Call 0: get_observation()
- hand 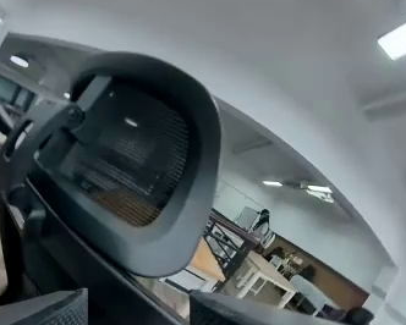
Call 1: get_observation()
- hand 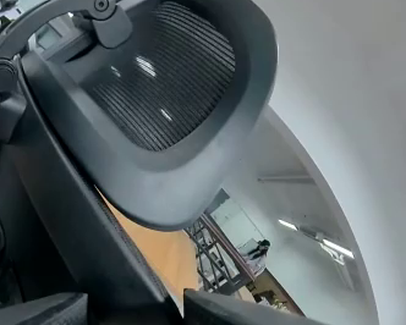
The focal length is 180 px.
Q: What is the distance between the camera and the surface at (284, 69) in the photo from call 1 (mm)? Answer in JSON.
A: {"result_mm": 2114}
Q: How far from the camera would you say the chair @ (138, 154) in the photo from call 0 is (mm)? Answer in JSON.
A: {"result_mm": 193}
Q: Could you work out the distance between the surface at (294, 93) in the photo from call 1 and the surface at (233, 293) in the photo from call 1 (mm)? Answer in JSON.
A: {"result_mm": 2191}
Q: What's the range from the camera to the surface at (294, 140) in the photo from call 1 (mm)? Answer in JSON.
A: {"result_mm": 2042}
